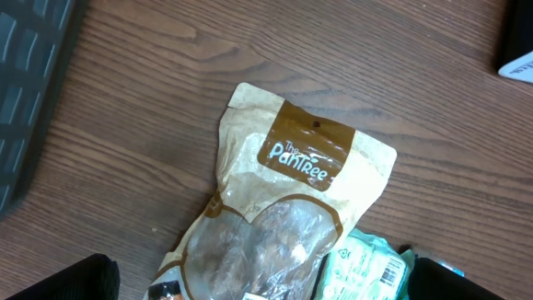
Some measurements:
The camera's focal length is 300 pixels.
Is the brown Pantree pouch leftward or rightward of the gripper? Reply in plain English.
right

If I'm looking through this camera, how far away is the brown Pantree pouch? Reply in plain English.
25.2 cm or so.

